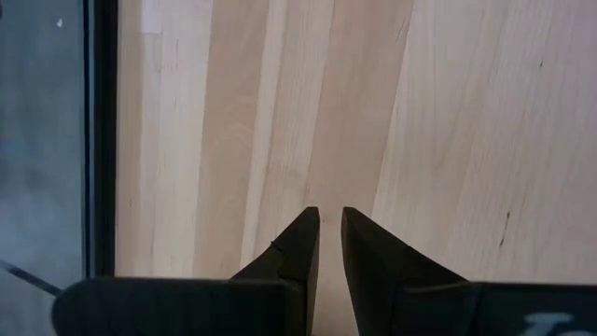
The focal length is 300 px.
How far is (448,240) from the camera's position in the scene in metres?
0.183

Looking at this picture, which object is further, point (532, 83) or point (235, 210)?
point (235, 210)

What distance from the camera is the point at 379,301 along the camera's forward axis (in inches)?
2.71

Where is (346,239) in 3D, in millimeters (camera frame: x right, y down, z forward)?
(14, 21, 94)

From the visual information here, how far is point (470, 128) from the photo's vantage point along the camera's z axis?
0.171 metres

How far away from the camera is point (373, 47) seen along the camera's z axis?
18.5 centimetres

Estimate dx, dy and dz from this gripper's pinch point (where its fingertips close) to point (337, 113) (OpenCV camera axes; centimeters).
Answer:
(1.4, -5.7, 9.0)

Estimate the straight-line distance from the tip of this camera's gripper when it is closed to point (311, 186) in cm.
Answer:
10.4

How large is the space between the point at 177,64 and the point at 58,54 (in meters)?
0.164

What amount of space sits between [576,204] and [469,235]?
53mm

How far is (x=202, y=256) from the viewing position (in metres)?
0.260

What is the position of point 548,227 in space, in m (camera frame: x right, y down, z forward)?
(0.135, 0.030, 0.163)

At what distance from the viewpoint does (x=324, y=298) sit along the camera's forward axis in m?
0.221

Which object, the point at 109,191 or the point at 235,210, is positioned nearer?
the point at 235,210

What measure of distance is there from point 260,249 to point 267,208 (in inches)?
1.35

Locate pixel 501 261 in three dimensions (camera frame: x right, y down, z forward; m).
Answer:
(0.116, 0.052, 0.174)

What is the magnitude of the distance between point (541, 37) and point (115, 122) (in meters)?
0.323

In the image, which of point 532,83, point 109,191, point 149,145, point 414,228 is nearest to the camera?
point 532,83

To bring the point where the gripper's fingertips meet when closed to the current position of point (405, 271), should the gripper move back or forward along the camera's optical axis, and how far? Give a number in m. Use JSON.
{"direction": "back", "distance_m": 0.047}

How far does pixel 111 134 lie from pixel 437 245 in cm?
28.8

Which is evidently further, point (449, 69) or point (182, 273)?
point (182, 273)

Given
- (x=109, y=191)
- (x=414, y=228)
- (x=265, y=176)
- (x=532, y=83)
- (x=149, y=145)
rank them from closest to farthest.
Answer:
(x=532, y=83) < (x=414, y=228) < (x=265, y=176) < (x=149, y=145) < (x=109, y=191)

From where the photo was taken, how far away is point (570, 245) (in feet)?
0.525

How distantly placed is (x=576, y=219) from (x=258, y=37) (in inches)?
8.64

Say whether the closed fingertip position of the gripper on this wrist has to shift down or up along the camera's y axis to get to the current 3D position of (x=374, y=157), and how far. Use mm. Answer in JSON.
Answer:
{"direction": "up", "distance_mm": 28}

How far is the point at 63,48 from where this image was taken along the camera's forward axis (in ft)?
0.983

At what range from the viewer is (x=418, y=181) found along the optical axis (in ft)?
0.609
